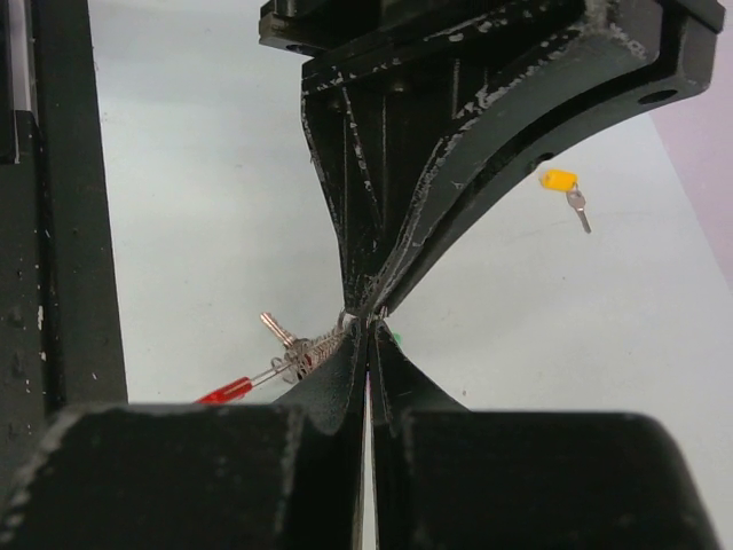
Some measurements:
Estimate, in the real 3D scene, the distance from the surface at [397, 116] to the surface at [332, 253]. In centimeters, please. No need to be exact.
Approx. 25 centimetres

Checking: how far is the surface at [32, 281] from my camera right now? In centimeters, please. No need to be exact.
Approx. 28 centimetres

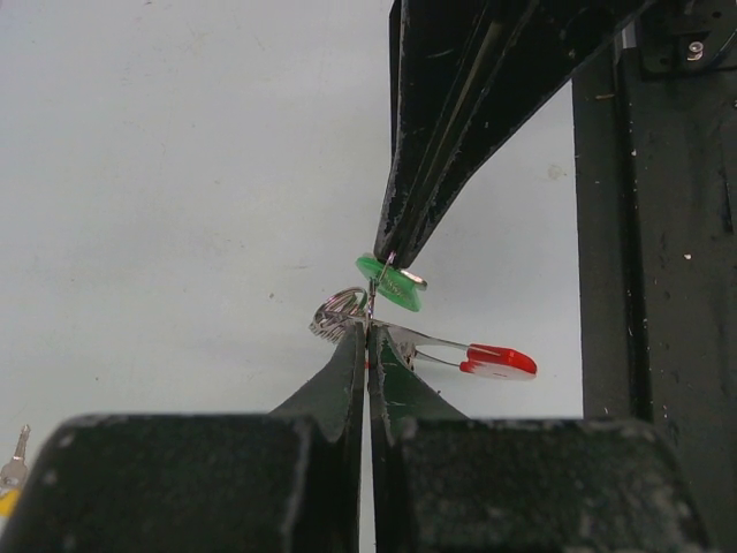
Estimate, in the real 3D scene, the distance from the surface at [188, 166] to the surface at [450, 137]. In centimeters, please. No need to be exact.
Approx. 41 centimetres

Checking: how far is the surface at [188, 166] from my camera right now? In centimeters, please. No need to be exact.
Approx. 45 centimetres

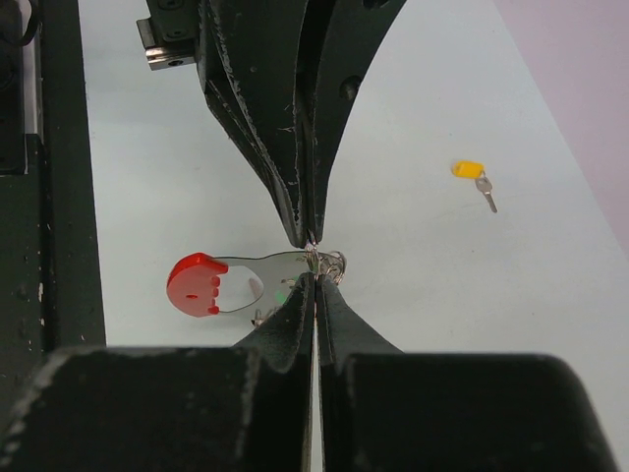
Estimate, in the real 3D scene, the distance from the surface at [131, 279] to the surface at [44, 319]. In centimeters, please. No need to be exact.
Approx. 7 centimetres

Checking: how far is the surface at [312, 172] from my camera right now? In centimeters, please. No need to be exact.
Approx. 14 centimetres

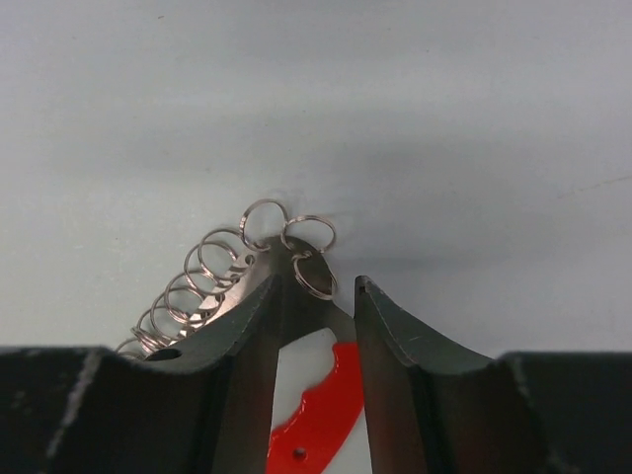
Estimate, in the real 3D scene, the distance from the surface at [198, 247] to the surface at [81, 273]. In centimeters, please. No need to be exact.
Approx. 5 centimetres

Checking: how far is the surface at [576, 201] from my camera right now? In centimeters, please. No need to be exact.
Approx. 18 centimetres

